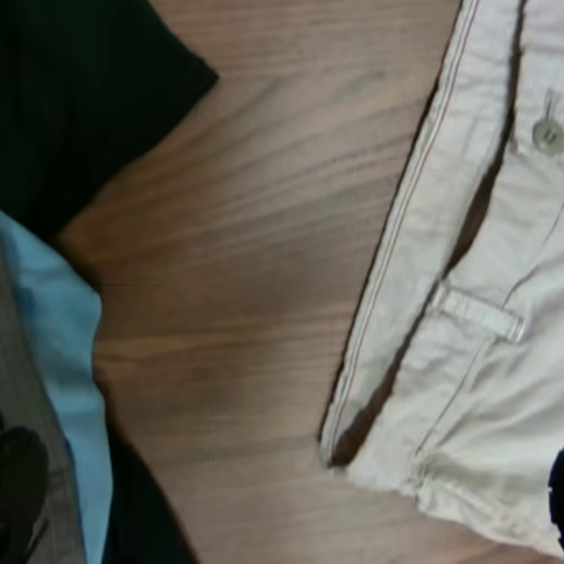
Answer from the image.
### If an object sitting exactly at the photo's centre swapped places with the button at x=548, y=134, which way would the button at x=548, y=134 move, left or right?
Left.

### Suppose a toy car drives from the black garment at x=87, y=81 straight to the photo's right side. Does it have to cross the middle of the photo?
Yes.

